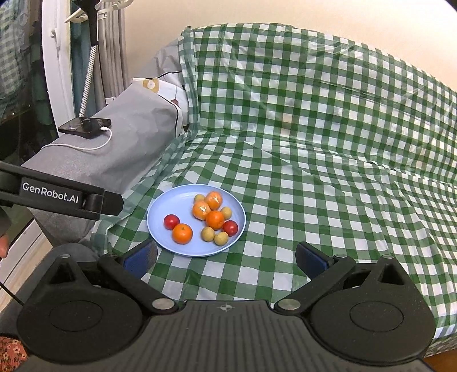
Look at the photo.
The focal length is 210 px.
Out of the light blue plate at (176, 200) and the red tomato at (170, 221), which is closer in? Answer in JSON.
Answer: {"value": "red tomato"}
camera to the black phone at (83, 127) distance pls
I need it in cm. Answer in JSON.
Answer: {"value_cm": 40}
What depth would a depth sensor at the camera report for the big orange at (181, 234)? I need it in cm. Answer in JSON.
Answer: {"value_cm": 38}
